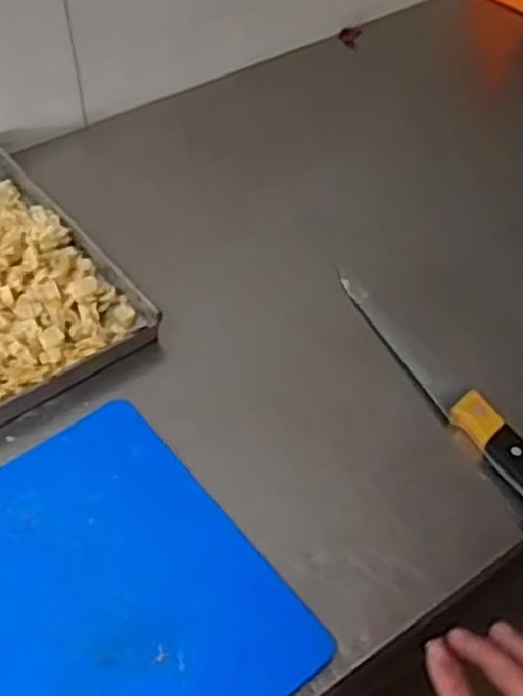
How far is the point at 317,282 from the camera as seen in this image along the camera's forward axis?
0.702m

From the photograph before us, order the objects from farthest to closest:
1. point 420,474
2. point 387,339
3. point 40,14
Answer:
point 40,14
point 387,339
point 420,474

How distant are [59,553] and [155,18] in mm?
556

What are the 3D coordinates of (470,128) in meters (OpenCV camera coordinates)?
(0.289, -0.307, 1.112)

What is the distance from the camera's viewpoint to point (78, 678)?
46.6 centimetres

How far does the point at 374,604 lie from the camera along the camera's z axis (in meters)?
0.511

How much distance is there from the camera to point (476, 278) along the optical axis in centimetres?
68.5

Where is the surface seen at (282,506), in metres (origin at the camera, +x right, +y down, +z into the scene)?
(0.014, 0.110, 0.548)

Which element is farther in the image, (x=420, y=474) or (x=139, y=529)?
(x=420, y=474)

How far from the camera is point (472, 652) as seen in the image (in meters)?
0.507

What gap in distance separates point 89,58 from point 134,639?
0.569 m

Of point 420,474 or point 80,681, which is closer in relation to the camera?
point 80,681

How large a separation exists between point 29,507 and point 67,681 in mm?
119

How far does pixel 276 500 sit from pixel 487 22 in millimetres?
776

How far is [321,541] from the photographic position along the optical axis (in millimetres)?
535

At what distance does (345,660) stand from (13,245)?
43.9cm

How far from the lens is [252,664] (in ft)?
1.552

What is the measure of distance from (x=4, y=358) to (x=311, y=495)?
0.848 feet

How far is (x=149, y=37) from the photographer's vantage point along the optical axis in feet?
2.643

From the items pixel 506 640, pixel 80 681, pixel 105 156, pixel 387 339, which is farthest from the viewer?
pixel 105 156

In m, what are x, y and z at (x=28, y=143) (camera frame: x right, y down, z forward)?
(-0.239, -0.210, 0.790)

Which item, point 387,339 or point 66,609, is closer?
point 66,609

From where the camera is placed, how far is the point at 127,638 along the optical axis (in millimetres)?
481
